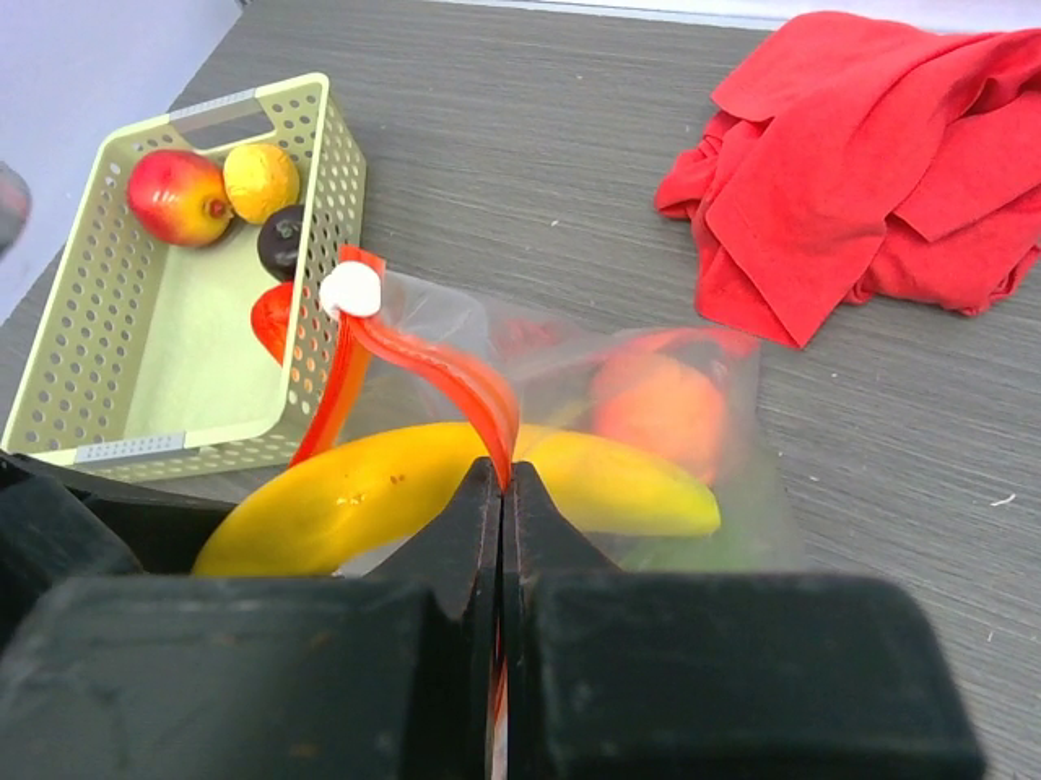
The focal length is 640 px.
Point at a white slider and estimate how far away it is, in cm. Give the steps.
Location: (348, 291)
Endpoints: (350, 260), (350, 314)
Span in pixels = 314 - 260 = 54 px
True span ~ 1.5 cm
Distance from the camera = focal length * true span / span in pixels = 640 * 1.5 / 54 = 17.8 cm
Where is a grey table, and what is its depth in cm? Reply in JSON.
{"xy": [537, 130], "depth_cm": 50.8}
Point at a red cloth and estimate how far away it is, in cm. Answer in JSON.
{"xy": [879, 163], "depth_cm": 31.9}
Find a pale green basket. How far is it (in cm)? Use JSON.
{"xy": [98, 426], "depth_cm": 47.0}
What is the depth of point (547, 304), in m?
0.439
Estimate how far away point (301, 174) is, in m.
0.545
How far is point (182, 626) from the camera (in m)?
0.033
